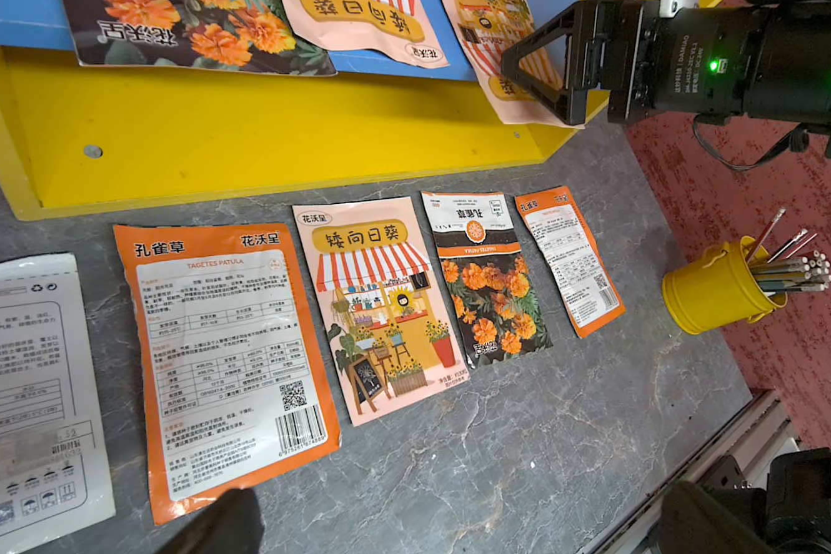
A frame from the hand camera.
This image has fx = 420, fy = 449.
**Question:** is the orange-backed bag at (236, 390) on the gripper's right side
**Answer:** No

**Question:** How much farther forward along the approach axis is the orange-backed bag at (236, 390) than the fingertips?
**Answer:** 5.9 in

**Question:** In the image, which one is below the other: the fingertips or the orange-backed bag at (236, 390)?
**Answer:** The fingertips

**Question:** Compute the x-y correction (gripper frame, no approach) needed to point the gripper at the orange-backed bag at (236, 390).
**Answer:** Left 5.7 in; down 4.1 in

